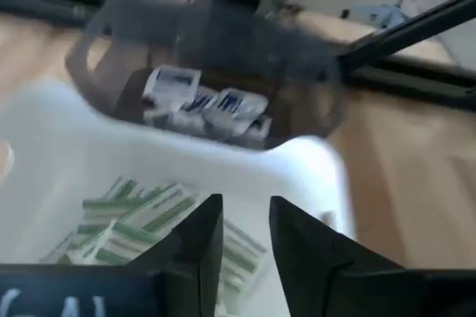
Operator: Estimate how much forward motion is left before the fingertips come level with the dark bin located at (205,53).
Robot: Approximately 24.1cm
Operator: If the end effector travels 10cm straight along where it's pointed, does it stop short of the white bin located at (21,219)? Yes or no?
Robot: No
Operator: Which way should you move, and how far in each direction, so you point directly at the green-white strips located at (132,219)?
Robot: Left by 7.6cm, down by 5.1cm
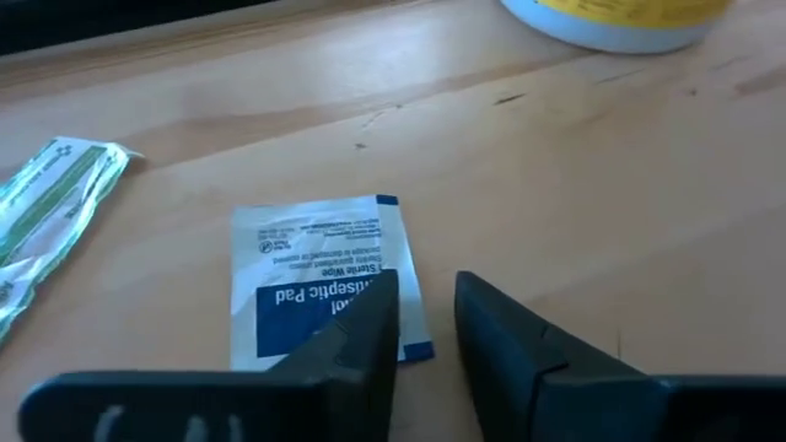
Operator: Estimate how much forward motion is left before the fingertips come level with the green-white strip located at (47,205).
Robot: Approximately 2.4cm
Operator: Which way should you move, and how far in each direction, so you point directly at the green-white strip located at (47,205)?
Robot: Left by 12.3cm, up by 1.8cm
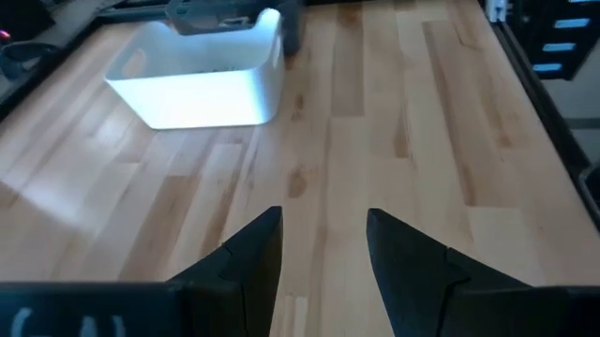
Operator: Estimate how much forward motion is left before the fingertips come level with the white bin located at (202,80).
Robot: Approximately 23.9cm
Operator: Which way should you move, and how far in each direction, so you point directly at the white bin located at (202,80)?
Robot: Left by 11.8cm, up by 3.7cm
